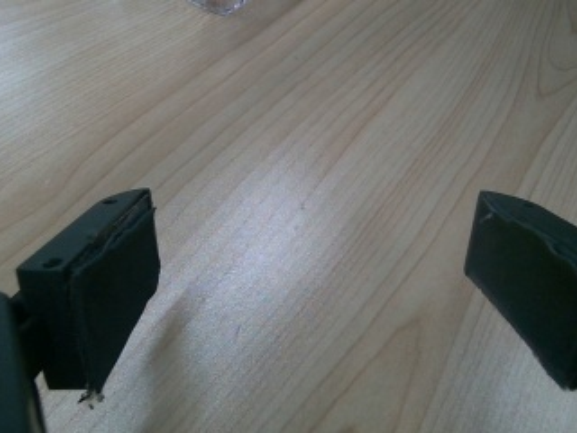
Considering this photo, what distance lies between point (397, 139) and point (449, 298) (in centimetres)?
7.0

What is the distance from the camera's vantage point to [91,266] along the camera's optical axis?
0.07 m

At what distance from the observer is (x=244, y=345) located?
0.12m

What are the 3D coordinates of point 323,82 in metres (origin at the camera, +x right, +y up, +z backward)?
(0.016, 0.062, -0.180)

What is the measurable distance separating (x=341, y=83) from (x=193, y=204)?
91 mm

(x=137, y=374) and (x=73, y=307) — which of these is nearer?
(x=73, y=307)

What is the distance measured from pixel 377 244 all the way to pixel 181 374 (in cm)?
7.7

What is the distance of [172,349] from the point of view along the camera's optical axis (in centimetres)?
11.4

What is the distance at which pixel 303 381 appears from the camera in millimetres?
113

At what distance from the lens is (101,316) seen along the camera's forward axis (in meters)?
0.07

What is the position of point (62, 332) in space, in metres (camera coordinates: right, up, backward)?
(-0.039, -0.020, -0.067)

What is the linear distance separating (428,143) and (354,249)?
0.06m

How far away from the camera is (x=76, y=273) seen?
6.6cm

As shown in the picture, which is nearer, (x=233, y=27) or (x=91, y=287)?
(x=91, y=287)

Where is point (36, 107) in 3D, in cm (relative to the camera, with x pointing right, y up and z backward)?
(-10.1, 4.4, -15.6)

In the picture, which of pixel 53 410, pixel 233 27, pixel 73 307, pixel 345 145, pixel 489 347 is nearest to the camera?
pixel 73 307

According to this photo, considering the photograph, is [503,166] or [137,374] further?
[503,166]

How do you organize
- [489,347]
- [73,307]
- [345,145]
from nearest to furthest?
1. [73,307]
2. [489,347]
3. [345,145]

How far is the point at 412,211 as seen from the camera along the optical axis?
5.81 inches

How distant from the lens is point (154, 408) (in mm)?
106

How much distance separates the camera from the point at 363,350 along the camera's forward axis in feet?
0.39

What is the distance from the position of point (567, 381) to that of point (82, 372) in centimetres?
8.3

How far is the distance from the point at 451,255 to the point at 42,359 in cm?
12.5
